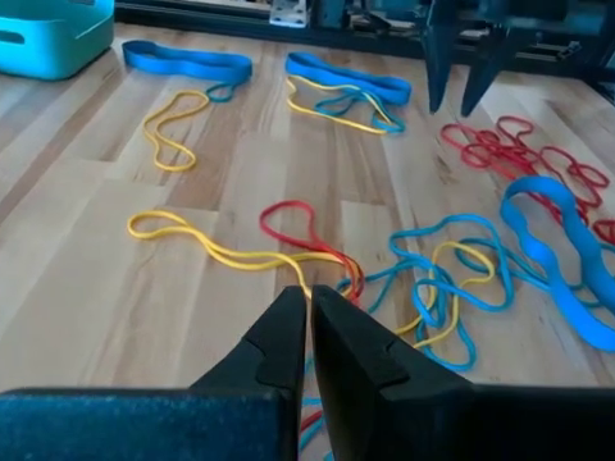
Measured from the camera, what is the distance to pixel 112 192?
28.6 cm

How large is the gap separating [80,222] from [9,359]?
101 millimetres

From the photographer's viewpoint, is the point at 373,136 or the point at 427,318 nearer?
the point at 427,318

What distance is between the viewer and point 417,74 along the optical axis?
54.0 cm

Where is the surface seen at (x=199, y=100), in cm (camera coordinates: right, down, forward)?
(-10.9, -13.0, 40.8)

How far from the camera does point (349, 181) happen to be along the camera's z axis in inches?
13.39

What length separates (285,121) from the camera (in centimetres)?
40.1

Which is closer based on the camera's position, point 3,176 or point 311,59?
point 3,176

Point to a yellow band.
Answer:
[226, 254]

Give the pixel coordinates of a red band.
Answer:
(296, 224)

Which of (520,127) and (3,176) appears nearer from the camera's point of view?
(3,176)

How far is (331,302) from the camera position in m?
0.09

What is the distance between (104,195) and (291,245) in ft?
0.45

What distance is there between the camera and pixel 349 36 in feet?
1.87

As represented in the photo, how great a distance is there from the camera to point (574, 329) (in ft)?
0.85

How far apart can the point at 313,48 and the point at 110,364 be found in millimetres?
498

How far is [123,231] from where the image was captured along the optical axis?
0.856 feet

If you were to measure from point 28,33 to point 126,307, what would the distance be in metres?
0.31

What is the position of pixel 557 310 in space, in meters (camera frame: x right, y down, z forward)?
(0.154, 0.050, 0.267)
